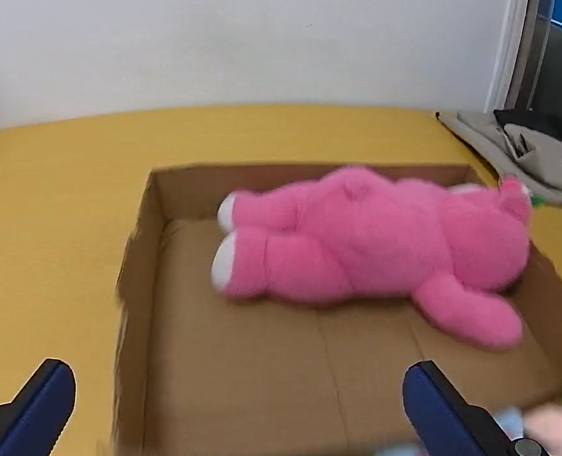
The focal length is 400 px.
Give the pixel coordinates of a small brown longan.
not in the image

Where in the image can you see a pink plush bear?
x=374, y=241

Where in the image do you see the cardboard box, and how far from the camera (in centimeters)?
x=142, y=318, 33.2 centimetres

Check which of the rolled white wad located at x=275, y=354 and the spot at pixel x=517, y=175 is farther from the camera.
not visible

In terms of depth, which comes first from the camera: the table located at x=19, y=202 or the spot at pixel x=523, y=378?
spot at pixel x=523, y=378

